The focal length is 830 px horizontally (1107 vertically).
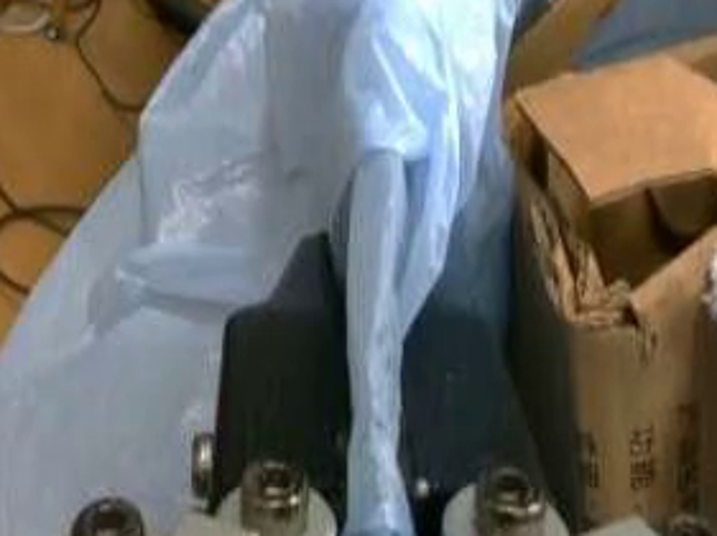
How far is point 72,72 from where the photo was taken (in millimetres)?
1239

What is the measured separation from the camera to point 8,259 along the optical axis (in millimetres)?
1033

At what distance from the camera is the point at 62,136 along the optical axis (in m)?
1.17

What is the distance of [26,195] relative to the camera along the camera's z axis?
1.10 metres

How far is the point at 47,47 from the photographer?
4.071ft

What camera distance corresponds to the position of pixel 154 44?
4.404 ft
